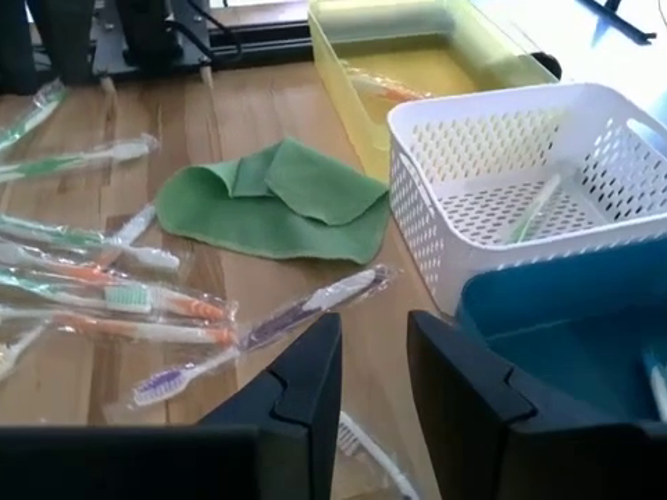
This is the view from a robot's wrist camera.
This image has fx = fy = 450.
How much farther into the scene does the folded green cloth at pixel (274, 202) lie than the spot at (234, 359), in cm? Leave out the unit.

8.9

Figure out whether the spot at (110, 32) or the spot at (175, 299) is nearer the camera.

spot at (175, 299)

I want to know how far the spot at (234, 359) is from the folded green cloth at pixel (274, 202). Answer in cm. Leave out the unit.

14.1

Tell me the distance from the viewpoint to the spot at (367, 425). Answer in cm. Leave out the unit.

26.0

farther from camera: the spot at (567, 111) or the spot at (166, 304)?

spot at (567, 111)

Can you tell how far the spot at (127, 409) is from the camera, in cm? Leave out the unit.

26.4

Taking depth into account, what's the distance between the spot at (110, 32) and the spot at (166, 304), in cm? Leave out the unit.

38.6

